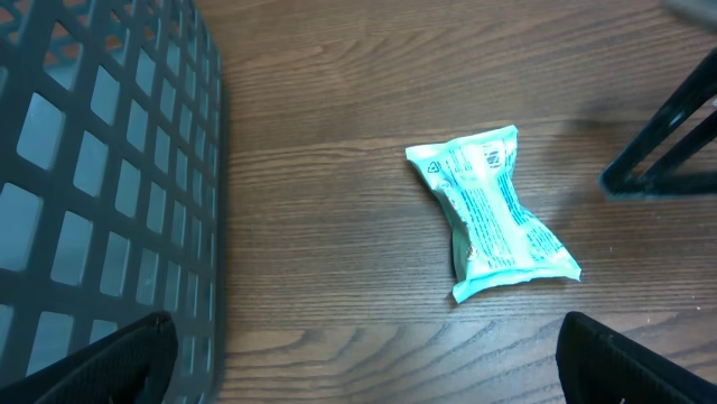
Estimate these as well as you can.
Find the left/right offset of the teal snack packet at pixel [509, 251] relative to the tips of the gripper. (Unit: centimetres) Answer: Right: 9.7 cm.
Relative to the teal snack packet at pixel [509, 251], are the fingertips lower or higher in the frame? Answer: Lower.
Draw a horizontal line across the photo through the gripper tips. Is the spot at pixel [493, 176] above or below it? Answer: Above.
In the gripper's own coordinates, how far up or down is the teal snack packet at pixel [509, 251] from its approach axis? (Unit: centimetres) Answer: Down: 6.0 cm.
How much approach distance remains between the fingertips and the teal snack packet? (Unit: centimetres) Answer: 12.7 cm.
